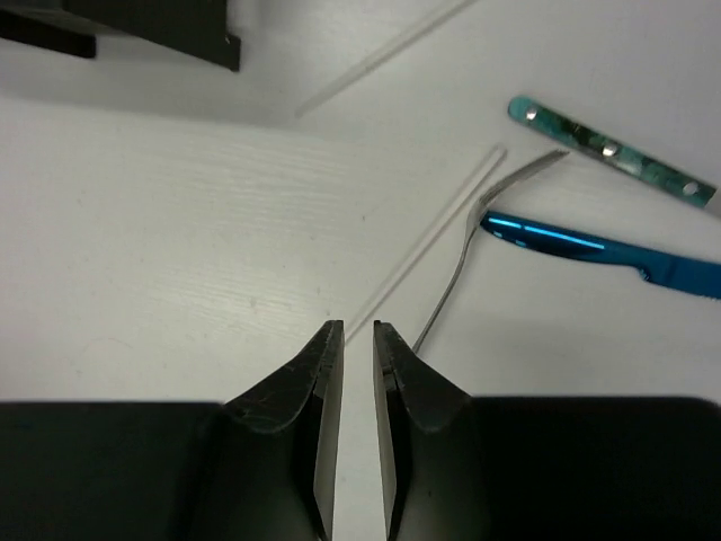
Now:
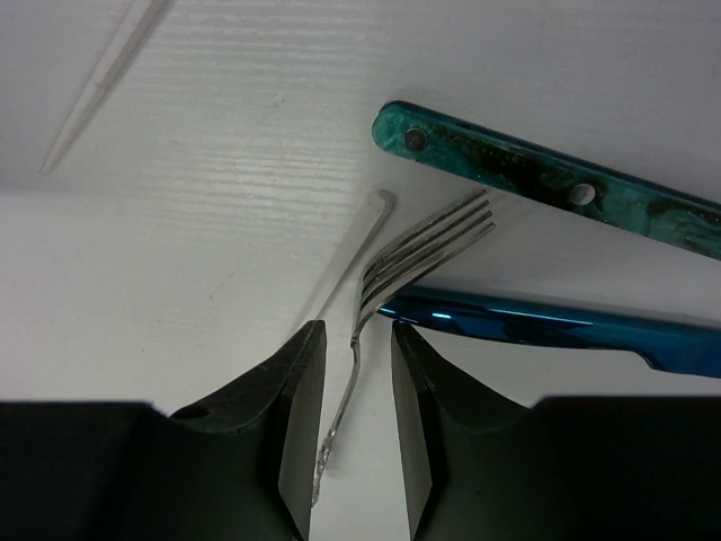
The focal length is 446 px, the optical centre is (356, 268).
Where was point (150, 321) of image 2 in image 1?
[306, 238]
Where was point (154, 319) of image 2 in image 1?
[311, 236]
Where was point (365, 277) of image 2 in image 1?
[476, 205]
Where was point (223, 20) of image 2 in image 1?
[444, 47]
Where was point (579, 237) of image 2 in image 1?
[606, 183]
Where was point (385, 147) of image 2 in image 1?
[512, 117]
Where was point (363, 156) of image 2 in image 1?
[496, 124]
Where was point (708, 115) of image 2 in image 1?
[666, 118]
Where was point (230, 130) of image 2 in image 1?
[426, 102]
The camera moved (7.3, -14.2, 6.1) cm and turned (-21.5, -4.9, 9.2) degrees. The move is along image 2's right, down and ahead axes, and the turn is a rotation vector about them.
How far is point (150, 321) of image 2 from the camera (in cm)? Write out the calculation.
Same point in image 1: (306, 238)
Lens distortion: small
With the camera's turn undone = (306, 238) rotated by (21.5, 4.9, -9.2) degrees = (323, 65)
Parallax in y = 65 − 321 = -256 px
Pixels from centre = 65 − 268 = -203 px
Depth = (focal length × move down − pixels from centre × move ahead) / parallax = (446 × (-14.2) − (-203) × 6.1) / (-256) = (-6333.2 − (-1238.3)) / (-256) = -5094.9 / (-256) = 19.9 cm
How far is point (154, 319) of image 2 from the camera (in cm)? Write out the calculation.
Same point in image 1: (311, 236)
Lens distortion: small
With the camera's turn undone = (311, 236) rotated by (21.5, 4.9, -9.2) degrees = (328, 61)
Parallax in y = 61 − 319 = -258 px
Pixels from centre = 61 − 268 = -207 px
Depth = (focal length × move down − pixels from centre × move ahead) / parallax = (446 × (-14.2) − (-207) × 6.1) / (-258) = (-6333.2 − (-1262.7)) / (-258) = -5070.5 / (-258) = 19.7 cm
